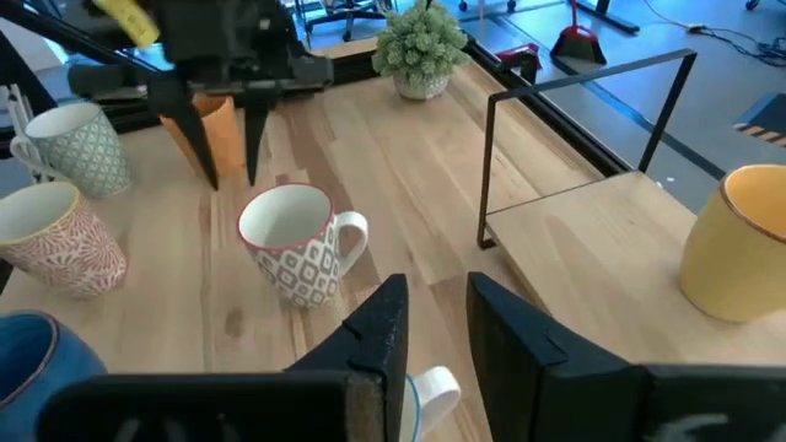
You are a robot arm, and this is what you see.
Taking error as where the robot ended minus where it should be, in image x increasing rightward: if it should be at the yellow-lined mug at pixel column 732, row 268 but ended at the pale handle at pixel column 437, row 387, is the error negative or positive?
a: positive b: negative
Answer: b
With zero at the image's left edge, would a horizontal ruler reading at the yellow-lined mug exceed one at the pale handle?
a: no b: yes
Answer: b
